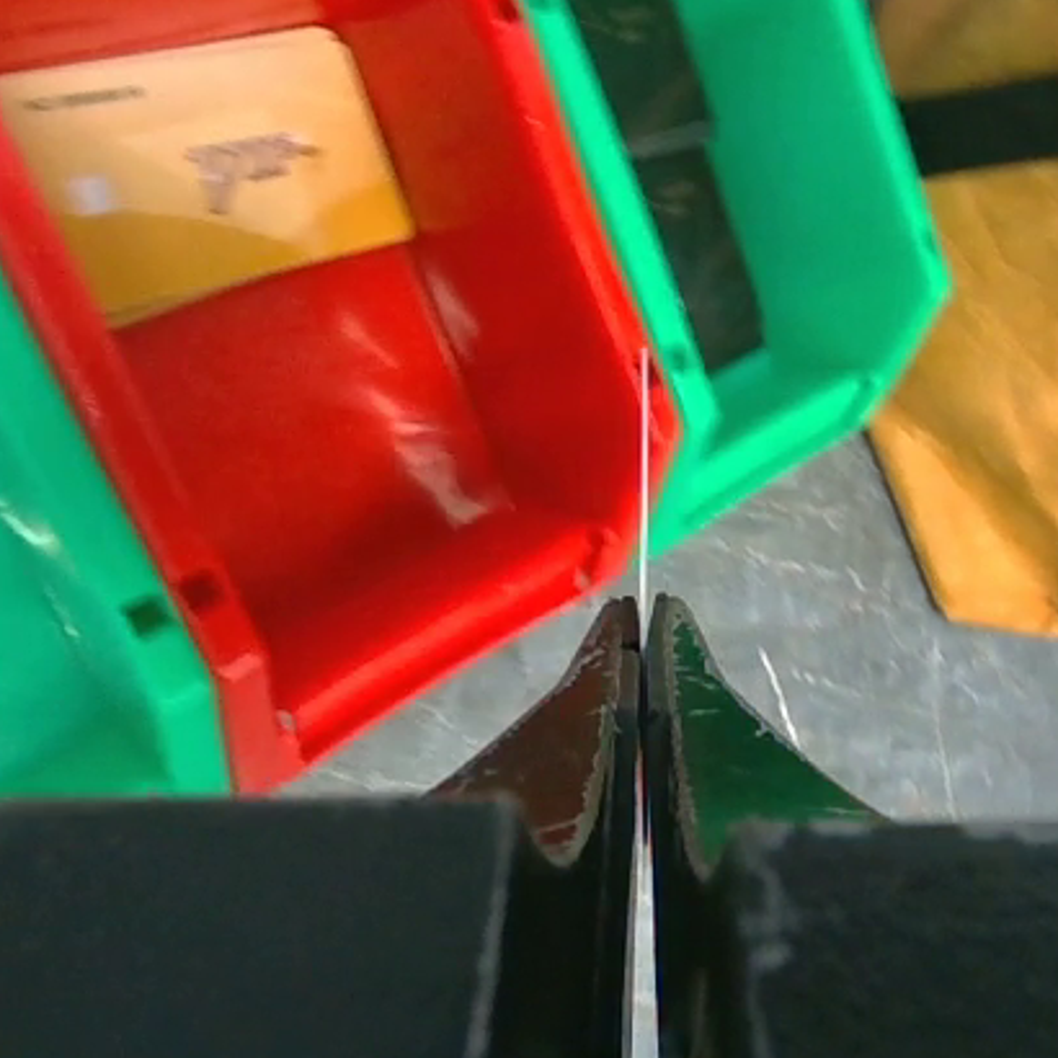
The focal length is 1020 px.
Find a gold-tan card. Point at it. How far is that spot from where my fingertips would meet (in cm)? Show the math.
Where the fingertips would meet: at (644, 629), depth ≈ 14.9 cm
Gold-tan card: at (197, 169), depth ≈ 24.4 cm
Ahead = object depth − fingertip depth = 24.4 − 14.9 = 9.5 cm
Right of the fingertips ≈ -11.0 cm
Down from the fingertips ≈ -9.9 cm
Straight-line distance = √(ahead² + right² + down²) = √(9.5² + (-11.0)² + (-9.9)²) = 17.6 cm
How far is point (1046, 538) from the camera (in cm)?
40.0
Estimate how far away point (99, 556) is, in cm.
17.3
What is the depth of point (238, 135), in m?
0.250
